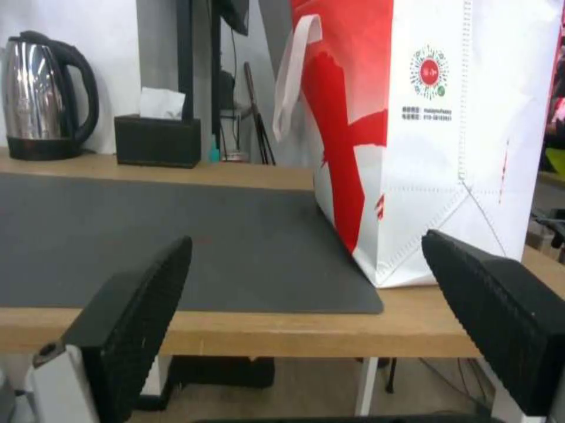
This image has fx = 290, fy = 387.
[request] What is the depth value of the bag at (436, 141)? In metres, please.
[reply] Roughly 0.311 m
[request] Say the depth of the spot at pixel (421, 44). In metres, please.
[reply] Roughly 0.299 m
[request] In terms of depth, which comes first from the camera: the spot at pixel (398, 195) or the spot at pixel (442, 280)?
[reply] The spot at pixel (442, 280)
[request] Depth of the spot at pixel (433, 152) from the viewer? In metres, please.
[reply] Roughly 0.312 m
